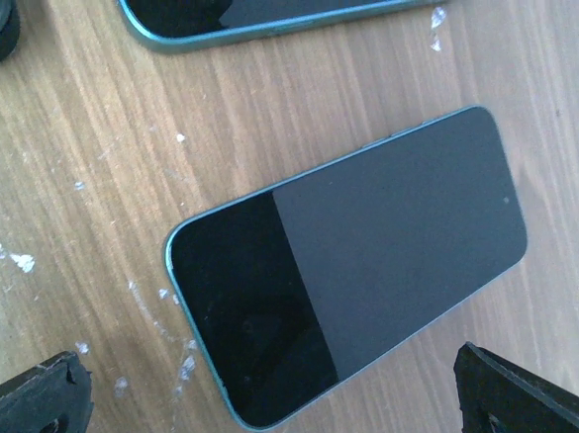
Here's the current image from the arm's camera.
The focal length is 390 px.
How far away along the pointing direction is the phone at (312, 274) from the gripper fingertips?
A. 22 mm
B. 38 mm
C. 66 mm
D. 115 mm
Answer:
B
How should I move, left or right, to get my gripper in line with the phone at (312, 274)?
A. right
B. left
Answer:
A
